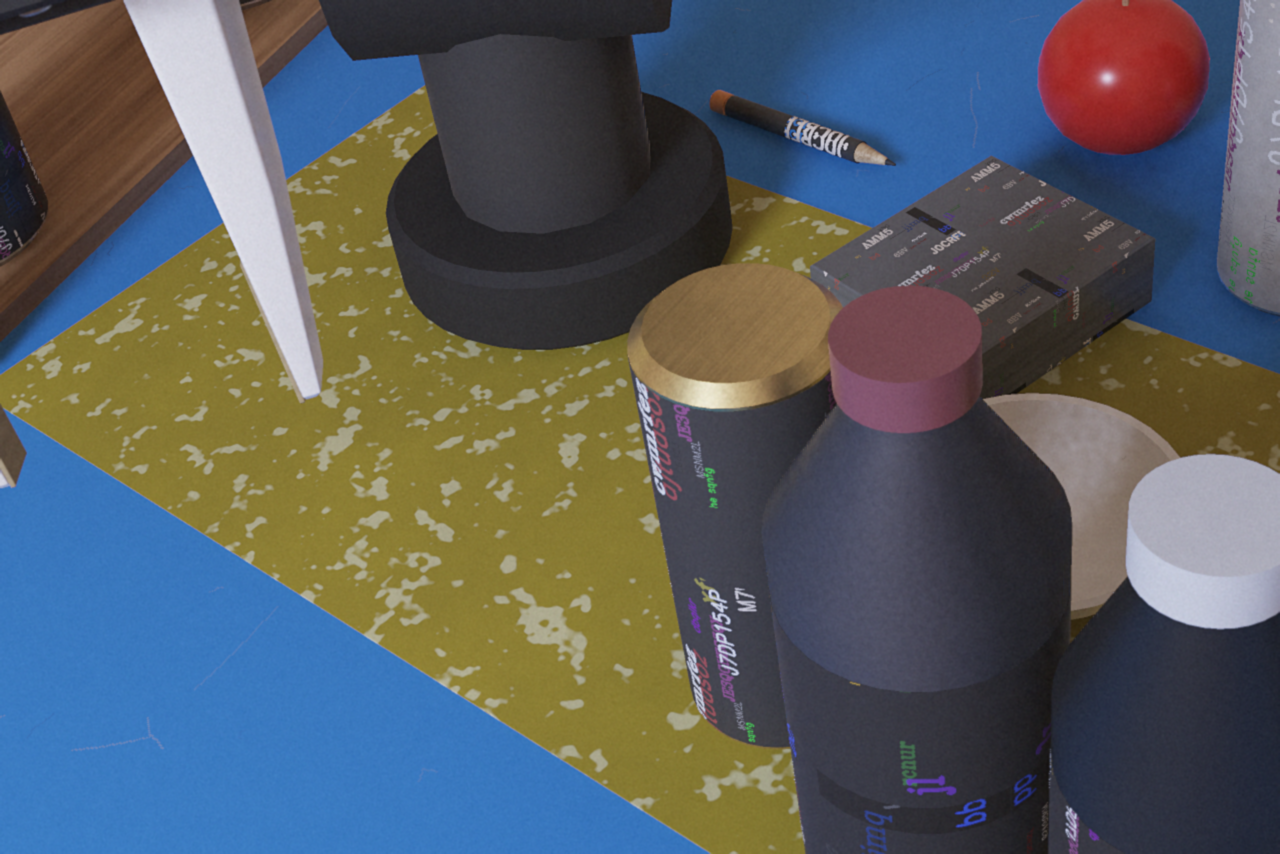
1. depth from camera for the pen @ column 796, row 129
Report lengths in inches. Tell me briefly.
It's about 28.2in away.
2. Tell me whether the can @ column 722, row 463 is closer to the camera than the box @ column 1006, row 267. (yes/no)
Yes
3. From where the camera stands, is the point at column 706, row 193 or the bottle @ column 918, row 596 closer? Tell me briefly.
The bottle @ column 918, row 596, I think.
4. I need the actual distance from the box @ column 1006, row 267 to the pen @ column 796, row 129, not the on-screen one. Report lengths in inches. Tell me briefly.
Straight line: 5.8in.
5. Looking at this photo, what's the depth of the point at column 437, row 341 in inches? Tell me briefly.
About 25.9in.
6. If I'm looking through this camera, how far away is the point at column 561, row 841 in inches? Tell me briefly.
It's roughly 19.3in from the lens.
